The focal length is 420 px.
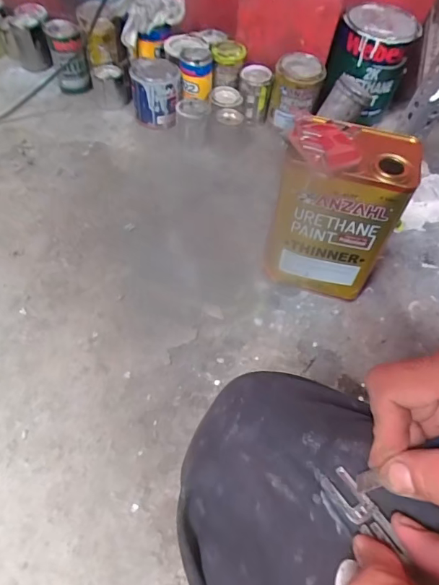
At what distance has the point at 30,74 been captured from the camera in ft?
3.429

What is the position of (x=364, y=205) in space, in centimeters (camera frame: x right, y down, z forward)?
(18.4, -11.1, 53.3)

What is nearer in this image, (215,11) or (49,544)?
(49,544)

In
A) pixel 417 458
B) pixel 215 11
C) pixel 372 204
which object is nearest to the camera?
pixel 417 458

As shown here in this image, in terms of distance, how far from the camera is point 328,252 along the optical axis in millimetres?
614

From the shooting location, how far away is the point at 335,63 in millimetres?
937

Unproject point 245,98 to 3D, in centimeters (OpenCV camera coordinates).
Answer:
(5.8, -42.7, 92.3)

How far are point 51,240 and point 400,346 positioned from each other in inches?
23.97

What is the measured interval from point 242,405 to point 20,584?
38.6cm

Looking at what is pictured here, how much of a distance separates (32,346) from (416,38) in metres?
0.931

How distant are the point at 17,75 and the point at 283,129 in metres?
0.680

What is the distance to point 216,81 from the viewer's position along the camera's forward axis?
91.9cm

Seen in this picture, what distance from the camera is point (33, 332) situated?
2.071ft

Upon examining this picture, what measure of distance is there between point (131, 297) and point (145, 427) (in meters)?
0.222

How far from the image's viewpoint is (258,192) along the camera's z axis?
0.899 metres

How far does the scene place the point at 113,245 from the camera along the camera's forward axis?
29.48 inches

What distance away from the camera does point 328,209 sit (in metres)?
0.554

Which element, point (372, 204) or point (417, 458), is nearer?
point (417, 458)

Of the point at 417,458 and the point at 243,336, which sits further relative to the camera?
the point at 243,336

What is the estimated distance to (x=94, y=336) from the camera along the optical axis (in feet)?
2.084

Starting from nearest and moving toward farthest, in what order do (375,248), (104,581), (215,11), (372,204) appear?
(104,581), (372,204), (375,248), (215,11)

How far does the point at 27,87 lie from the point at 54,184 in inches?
14.70

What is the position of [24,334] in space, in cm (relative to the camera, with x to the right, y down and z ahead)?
(-29.3, 6.2, 62.9)
